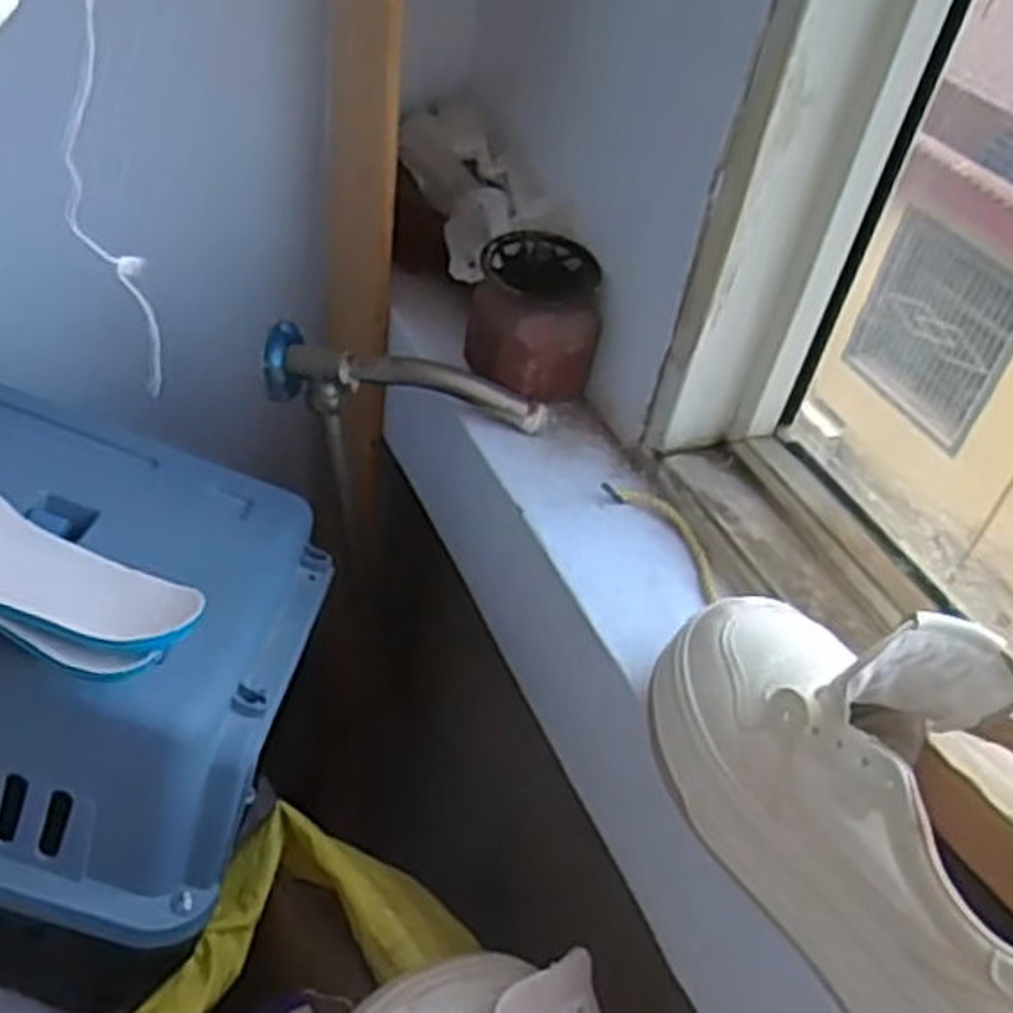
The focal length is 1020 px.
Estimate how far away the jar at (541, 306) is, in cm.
69.9
